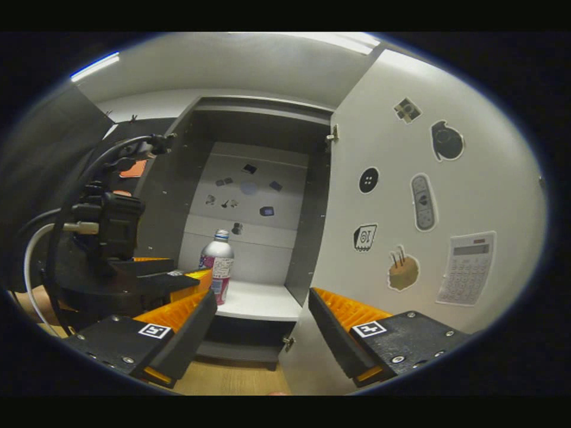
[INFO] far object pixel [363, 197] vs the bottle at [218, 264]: bottle at [218, 264]
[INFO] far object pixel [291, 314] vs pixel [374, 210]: pixel [291, 314]
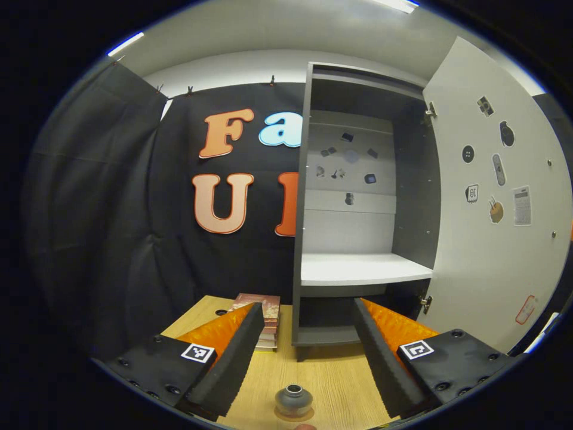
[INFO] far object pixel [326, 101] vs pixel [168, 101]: pixel [168, 101]
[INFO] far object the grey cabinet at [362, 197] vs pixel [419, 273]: grey cabinet at [362, 197]
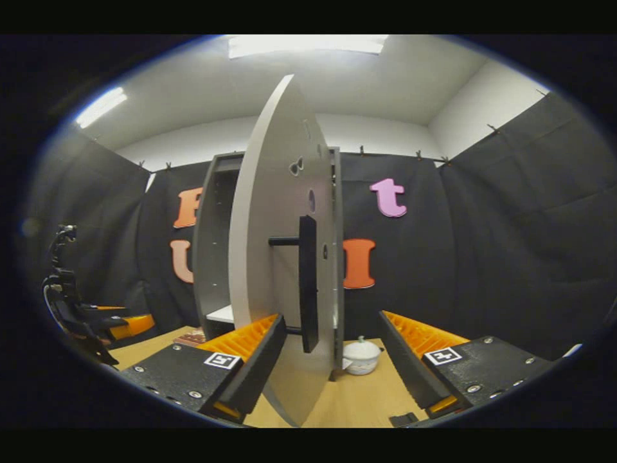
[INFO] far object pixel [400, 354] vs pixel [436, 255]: pixel [436, 255]
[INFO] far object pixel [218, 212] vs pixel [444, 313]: pixel [444, 313]
